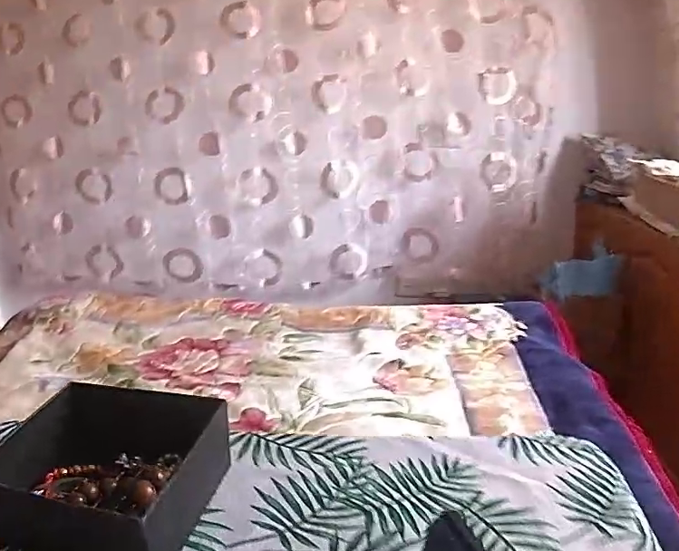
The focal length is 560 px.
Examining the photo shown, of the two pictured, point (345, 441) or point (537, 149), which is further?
point (537, 149)

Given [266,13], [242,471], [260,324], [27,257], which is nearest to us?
[242,471]

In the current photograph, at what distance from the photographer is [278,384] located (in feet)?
3.576

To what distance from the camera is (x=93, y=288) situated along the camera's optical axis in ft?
7.134

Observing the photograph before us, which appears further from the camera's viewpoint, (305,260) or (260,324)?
(305,260)

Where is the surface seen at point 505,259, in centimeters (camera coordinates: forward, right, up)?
(216.5, 66.4, 7.8)

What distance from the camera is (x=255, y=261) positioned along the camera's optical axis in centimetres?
217.8

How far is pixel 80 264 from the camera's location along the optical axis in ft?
7.035

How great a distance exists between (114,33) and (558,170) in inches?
70.35

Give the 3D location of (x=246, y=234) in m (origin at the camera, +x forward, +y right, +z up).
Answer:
(2.147, -0.357, 0.161)

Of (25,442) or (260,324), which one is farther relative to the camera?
(260,324)

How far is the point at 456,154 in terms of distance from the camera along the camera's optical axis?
2073 mm

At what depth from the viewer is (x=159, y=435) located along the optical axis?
0.365 meters

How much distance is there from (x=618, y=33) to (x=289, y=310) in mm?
1794

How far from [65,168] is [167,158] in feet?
1.413

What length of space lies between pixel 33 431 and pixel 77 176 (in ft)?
6.480

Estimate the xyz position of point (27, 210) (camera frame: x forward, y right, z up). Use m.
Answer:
(2.067, -1.275, 0.311)

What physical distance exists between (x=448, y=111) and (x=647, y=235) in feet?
2.767

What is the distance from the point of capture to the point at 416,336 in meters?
1.331

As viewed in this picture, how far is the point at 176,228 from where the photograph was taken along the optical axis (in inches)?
83.82

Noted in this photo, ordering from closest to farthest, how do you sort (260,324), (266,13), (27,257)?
(260,324)
(266,13)
(27,257)

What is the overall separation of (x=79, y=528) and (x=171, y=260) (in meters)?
1.991

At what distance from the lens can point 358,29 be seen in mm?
1949
